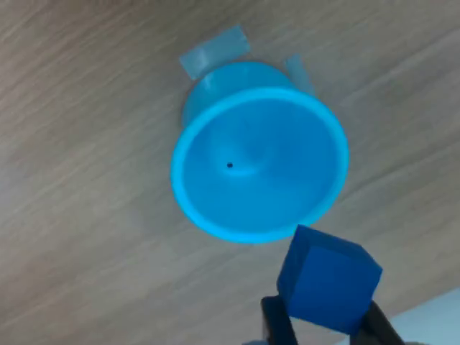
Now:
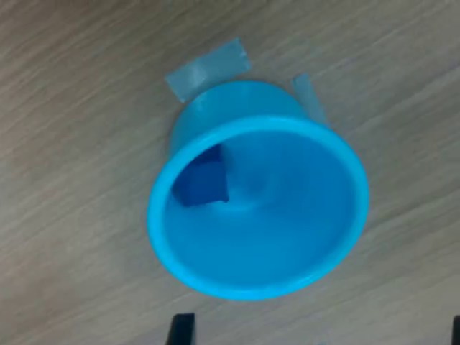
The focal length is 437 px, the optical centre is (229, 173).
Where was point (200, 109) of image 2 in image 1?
[209, 85]
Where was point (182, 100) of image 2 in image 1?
[194, 78]
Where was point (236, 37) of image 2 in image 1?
[238, 24]
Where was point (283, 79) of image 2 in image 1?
[278, 59]
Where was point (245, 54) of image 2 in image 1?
[245, 38]
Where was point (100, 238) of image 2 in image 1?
[123, 200]
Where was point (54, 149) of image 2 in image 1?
[84, 122]
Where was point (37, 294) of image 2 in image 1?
[68, 250]
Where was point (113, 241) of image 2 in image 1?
[134, 203]
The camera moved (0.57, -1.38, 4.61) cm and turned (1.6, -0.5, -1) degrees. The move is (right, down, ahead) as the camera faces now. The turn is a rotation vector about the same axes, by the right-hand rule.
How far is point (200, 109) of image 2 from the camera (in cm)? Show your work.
In image 1: (209, 85)
Lens distortion: small
Corrected for the turn = (209, 85) rotated by (-1.6, 0.5, 1) degrees = (214, 97)
Parallax in x = 214 - 200 = 14 px
Pixels from centre = 214 - 229 = -15 px
Depth = (focal length * move right - pixels from centre * move ahead) / parallax = (437 * 0.57 - (-15) * 4.61) / 14 = (249.09 - (-69.15)) / 14 = 318.24 / 14 = 22.7 cm
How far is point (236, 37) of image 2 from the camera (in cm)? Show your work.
In image 1: (238, 24)
Lens distortion: small
Corrected for the turn = (238, 24) rotated by (-1.6, 0.5, 1) degrees = (244, 38)
Parallax in x = 244 - 236 = 8 px, too small to triangulate
Estimated depth ~ 22.9 cm
